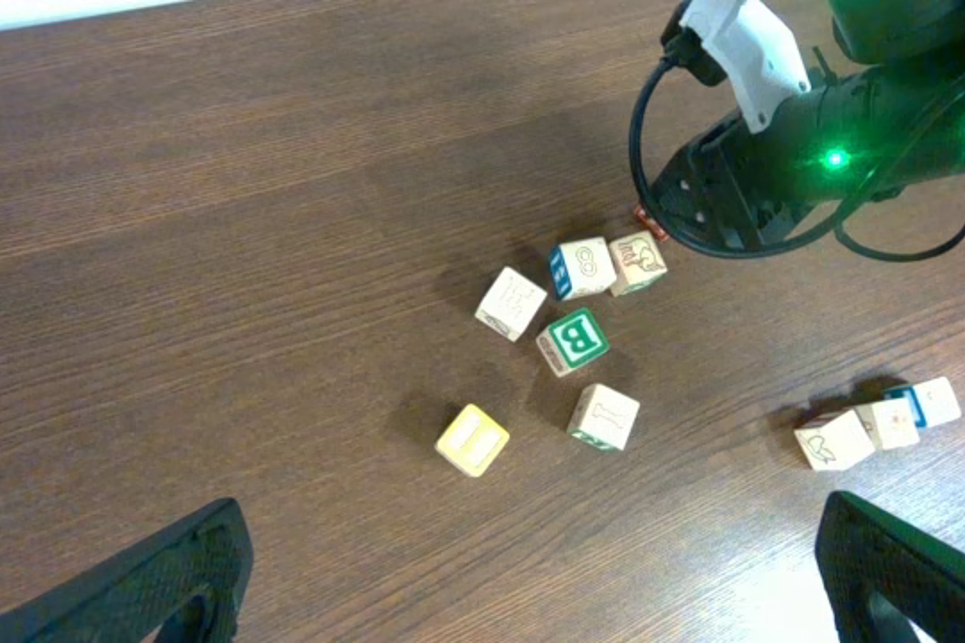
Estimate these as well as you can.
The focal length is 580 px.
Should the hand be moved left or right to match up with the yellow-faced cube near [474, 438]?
left

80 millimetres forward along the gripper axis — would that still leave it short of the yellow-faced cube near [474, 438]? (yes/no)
yes

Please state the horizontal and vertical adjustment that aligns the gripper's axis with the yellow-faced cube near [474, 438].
left: 35 millimetres; down: 127 millimetres

